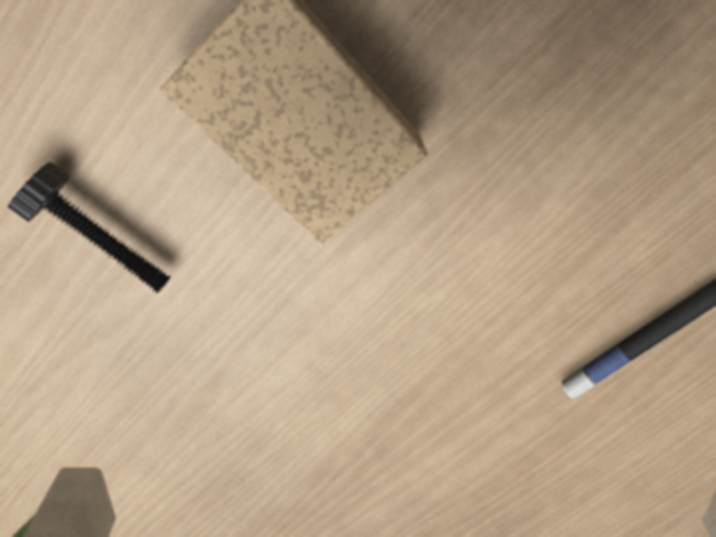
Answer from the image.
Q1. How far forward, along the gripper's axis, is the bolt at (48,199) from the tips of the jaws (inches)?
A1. approximately 4.0 inches

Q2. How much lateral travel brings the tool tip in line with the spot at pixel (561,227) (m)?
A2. 0.061 meters right

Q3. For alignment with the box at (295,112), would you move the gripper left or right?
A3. left

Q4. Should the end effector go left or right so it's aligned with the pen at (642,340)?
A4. right

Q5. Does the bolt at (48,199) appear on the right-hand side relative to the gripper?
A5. no

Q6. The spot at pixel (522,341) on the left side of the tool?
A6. no

